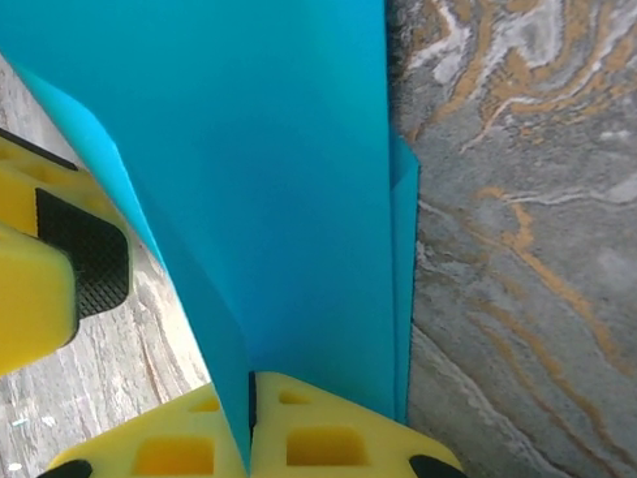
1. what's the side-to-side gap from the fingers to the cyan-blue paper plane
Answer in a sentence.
The lateral shift required before the jaws line up with the cyan-blue paper plane is 0.9 centimetres left.
